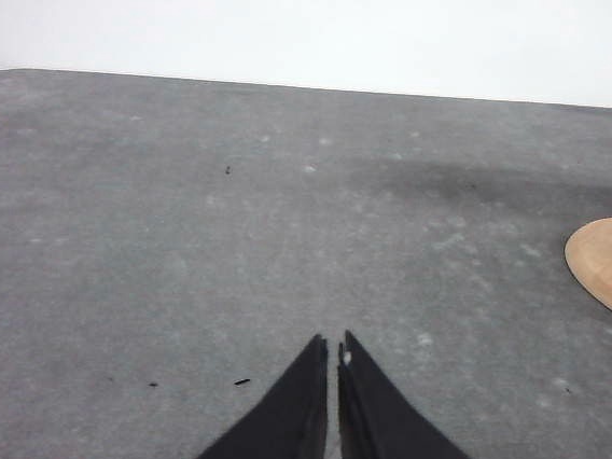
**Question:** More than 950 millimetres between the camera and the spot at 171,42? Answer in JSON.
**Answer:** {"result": false}

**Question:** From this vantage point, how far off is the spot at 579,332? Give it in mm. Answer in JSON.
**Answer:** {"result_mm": 301}

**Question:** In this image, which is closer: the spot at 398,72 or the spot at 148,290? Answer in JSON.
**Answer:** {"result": "spot at 148,290"}

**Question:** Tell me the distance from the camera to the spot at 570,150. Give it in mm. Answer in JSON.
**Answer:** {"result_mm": 560}

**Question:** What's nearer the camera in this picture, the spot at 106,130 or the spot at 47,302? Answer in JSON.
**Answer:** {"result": "spot at 47,302"}

